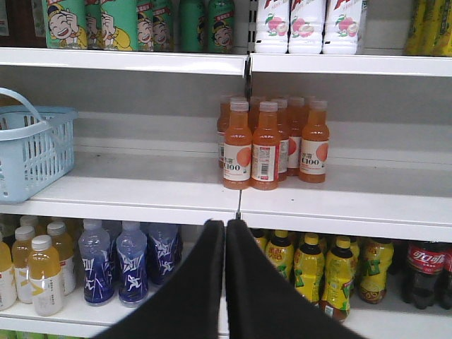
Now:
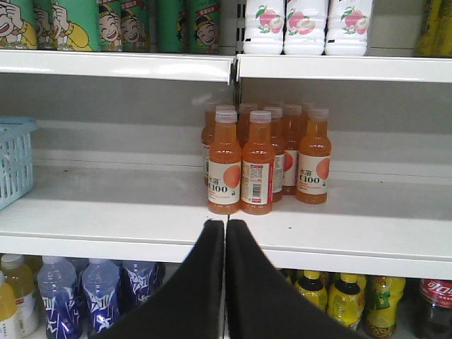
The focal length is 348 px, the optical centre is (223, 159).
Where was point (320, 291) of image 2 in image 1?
[318, 255]
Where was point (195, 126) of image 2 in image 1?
[212, 116]
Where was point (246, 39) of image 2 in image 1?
[256, 40]
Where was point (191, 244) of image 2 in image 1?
[210, 210]
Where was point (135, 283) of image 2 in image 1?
[159, 250]
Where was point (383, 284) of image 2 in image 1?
[374, 253]
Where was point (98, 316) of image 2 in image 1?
[129, 276]
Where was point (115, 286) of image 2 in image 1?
[144, 250]
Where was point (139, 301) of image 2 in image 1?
[162, 266]
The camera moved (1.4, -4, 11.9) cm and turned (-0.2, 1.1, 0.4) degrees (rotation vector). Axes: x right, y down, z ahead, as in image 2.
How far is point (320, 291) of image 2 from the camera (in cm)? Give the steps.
In image 1: (318, 255)
Lens distortion: small
Corrected for the turn = (318, 255) rotated by (0.2, -1.1, -0.4) degrees = (311, 253)
Parallax in y = 253 - 291 = -38 px
Pixels from centre = 253 - 159 = 94 px
Depth = (focal length * move down - pixels from centre * move ahead) / parallax = (348 * (-4) - 94 * 11.9) / (-38) = (-1392 - 1118.6) / (-38) = -2510.6 / (-38) = 66.1 cm
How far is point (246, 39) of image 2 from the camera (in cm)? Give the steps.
In image 1: (256, 40)
Lens distortion: small
Corrected for the turn = (256, 40) rotated by (0.2, -1.1, -0.4) degrees = (248, 39)
Parallax in x = 248 - 246 = 2 px, too small to triangulate
Depth ~ 54.9 cm
